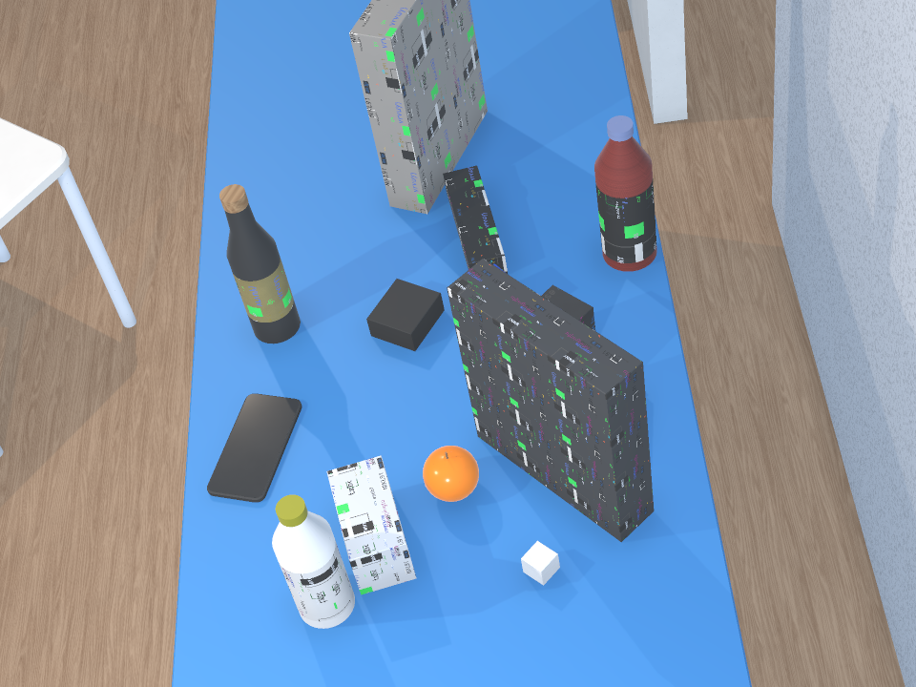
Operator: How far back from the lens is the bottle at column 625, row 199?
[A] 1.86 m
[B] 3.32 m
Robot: [A] 1.86 m
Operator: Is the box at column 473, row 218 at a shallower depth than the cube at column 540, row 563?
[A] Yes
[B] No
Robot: [B] No
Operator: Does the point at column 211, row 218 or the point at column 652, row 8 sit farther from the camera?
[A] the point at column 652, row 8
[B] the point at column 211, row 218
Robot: [A] the point at column 652, row 8
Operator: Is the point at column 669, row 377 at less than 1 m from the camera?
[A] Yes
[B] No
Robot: [B] No
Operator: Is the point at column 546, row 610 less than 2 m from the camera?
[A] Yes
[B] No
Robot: [A] Yes
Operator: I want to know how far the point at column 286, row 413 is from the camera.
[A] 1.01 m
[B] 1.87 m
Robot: [B] 1.87 m
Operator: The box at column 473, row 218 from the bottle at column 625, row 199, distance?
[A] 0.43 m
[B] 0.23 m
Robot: [B] 0.23 m
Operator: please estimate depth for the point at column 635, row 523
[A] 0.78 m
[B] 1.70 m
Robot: [B] 1.70 m
